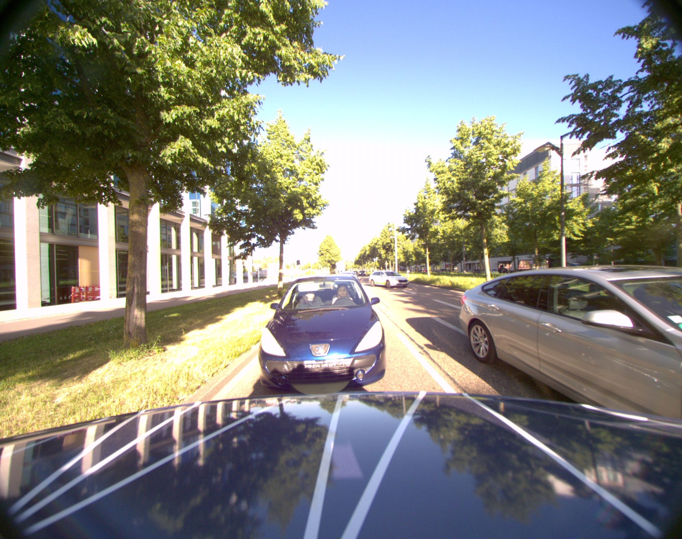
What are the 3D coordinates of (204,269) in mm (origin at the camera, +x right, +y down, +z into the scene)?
(-16452, -294, 28574)

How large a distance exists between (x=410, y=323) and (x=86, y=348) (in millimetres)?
8249

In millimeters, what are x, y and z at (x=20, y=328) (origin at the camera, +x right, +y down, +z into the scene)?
(-10404, 1827, 7752)

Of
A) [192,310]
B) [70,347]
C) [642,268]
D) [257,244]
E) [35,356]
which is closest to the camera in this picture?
[35,356]

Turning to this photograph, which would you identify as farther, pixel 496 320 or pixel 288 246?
pixel 288 246

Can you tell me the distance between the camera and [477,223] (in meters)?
14.1

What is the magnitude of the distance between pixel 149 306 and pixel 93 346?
8284 mm

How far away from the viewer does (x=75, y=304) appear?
1303 centimetres

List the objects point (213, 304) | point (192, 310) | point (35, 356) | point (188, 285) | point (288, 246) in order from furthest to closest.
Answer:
1. point (188, 285)
2. point (288, 246)
3. point (213, 304)
4. point (192, 310)
5. point (35, 356)

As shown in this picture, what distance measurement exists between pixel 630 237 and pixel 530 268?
2085 centimetres

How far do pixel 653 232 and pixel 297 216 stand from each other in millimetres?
31891

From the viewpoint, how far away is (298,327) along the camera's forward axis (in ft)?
11.0

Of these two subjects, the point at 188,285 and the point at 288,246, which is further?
the point at 188,285

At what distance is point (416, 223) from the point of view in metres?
24.0

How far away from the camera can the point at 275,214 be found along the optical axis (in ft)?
38.9

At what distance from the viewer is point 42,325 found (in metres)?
8.32

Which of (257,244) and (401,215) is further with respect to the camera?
(401,215)

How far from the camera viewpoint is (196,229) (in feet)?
89.9

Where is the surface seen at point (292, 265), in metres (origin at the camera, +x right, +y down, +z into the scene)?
(-12.08, -1.58, 57.65)

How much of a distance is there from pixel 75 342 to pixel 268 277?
51062mm

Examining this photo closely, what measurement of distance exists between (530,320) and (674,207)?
71.2ft

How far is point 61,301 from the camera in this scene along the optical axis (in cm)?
1429

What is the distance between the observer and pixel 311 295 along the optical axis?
4441 mm
